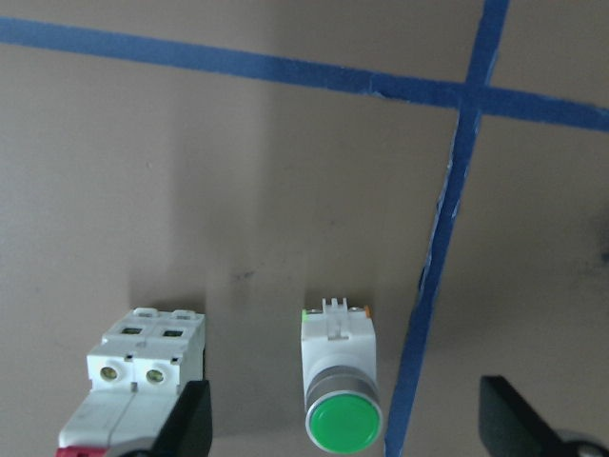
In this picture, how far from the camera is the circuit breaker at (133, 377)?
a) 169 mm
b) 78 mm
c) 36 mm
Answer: a) 169 mm
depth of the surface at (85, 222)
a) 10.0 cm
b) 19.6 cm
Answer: b) 19.6 cm
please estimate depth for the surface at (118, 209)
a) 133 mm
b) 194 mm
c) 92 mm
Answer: b) 194 mm
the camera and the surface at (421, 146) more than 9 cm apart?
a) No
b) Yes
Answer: b) Yes
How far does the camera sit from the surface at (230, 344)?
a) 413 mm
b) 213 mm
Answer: b) 213 mm
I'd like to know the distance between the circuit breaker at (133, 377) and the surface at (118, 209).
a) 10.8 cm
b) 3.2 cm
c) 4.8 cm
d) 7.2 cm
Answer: d) 7.2 cm
